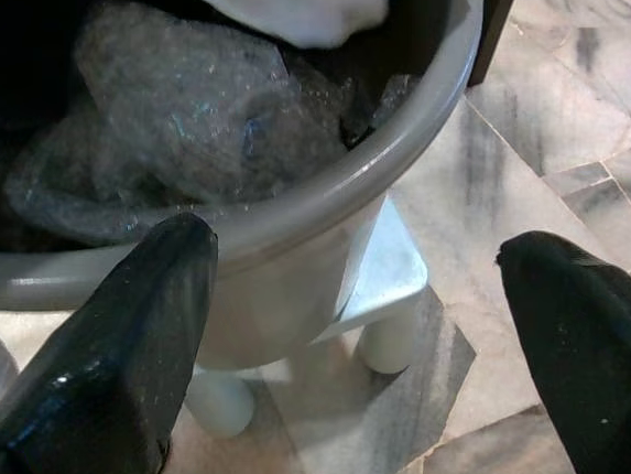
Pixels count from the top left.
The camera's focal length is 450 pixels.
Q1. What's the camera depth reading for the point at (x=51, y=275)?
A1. 124 millimetres

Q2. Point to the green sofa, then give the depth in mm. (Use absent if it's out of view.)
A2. absent

